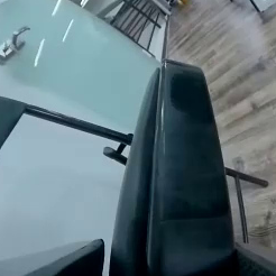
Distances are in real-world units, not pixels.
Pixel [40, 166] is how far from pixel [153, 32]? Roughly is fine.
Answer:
Around 2834 millimetres
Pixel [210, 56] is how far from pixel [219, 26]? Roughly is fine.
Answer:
Around 441 millimetres
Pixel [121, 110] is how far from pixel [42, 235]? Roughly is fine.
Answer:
Around 739 millimetres
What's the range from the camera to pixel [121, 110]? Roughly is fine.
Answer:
Around 1003 millimetres
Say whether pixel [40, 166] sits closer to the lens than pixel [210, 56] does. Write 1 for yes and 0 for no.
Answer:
1
